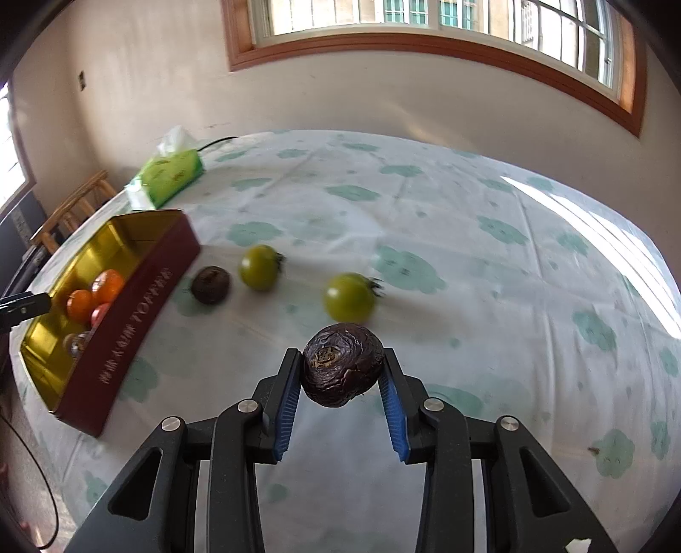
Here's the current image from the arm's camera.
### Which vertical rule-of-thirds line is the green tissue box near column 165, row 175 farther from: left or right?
right

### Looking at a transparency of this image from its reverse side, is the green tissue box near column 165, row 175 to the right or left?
right

